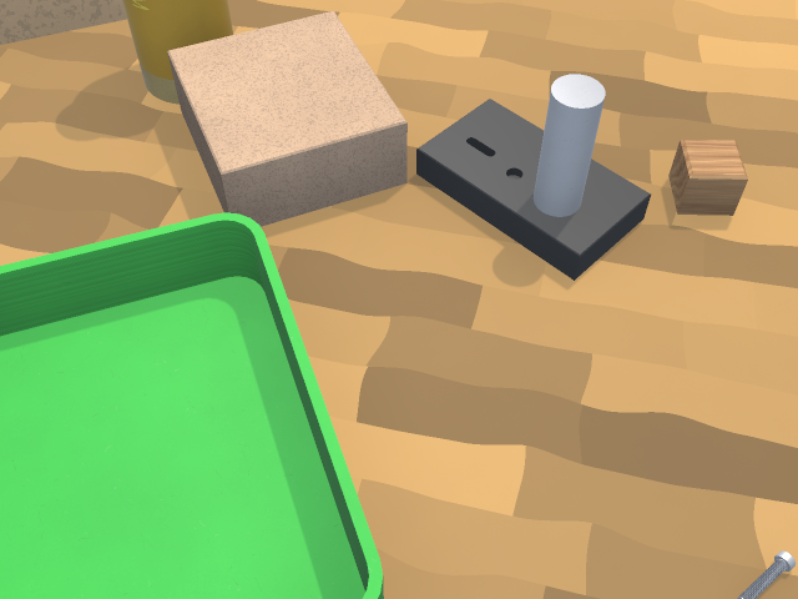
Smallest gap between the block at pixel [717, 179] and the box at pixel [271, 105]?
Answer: Roughly 4.8 inches
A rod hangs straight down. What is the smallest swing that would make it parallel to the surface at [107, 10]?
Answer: Roughly 30 deg
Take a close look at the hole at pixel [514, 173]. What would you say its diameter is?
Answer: Roughly 0.3 inches
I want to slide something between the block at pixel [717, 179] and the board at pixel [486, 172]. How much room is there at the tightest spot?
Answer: Roughly 0.6 inches
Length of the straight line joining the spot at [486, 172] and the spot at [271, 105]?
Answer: Roughly 3.9 inches
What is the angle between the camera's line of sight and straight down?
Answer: Roughly 39 deg
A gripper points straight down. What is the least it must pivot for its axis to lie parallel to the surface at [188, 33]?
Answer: Roughly 0 deg
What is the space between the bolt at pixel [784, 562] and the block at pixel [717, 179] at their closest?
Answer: Roughly 6.3 inches
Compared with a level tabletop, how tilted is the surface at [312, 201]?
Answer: Roughly 90 deg
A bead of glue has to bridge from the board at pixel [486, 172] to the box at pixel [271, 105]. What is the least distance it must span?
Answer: Roughly 0.3 inches
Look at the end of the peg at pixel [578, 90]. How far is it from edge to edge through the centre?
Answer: Roughly 0.8 inches
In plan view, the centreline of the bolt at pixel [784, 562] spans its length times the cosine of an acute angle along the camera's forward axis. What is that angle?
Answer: Roughly 52 deg
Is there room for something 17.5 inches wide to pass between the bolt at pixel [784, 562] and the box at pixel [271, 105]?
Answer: No
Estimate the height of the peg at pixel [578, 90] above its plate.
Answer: Roughly 2.3 inches
